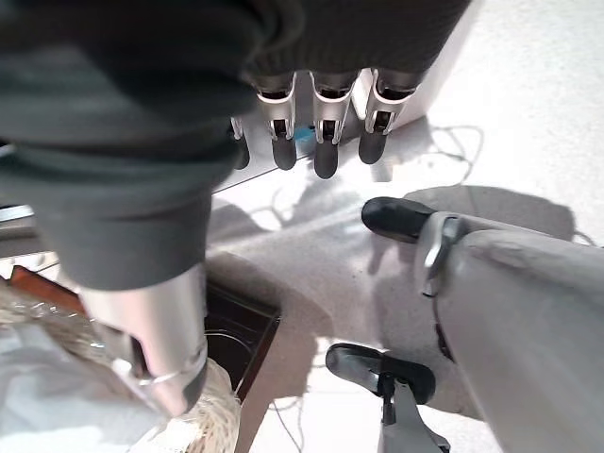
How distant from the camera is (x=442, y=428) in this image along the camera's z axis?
0.551 m

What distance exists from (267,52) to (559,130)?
0.626 meters

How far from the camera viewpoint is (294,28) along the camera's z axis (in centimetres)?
6.3

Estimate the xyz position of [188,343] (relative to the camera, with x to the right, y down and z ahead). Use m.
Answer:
(-0.026, 0.027, 0.080)

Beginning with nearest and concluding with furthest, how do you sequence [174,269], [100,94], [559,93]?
1. [100,94]
2. [174,269]
3. [559,93]

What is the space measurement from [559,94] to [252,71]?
24.98 inches

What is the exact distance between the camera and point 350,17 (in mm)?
63

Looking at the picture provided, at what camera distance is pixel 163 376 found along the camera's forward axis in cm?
7.9

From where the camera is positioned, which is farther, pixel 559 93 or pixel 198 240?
pixel 559 93

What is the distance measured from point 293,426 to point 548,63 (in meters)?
0.808

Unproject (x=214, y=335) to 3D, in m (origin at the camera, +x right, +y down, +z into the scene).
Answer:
(-0.137, 0.178, 0.560)

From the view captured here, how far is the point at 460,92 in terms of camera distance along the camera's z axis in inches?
20.34

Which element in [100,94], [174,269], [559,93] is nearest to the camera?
[100,94]

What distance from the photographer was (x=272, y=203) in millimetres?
613

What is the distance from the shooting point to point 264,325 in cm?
56.0

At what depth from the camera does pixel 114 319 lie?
68mm

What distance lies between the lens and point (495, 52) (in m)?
0.498

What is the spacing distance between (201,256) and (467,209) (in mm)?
569

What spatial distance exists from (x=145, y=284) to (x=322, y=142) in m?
0.136

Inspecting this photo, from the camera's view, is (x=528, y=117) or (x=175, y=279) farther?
(x=528, y=117)

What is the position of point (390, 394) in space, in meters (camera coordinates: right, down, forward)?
(0.165, 0.248, 0.484)
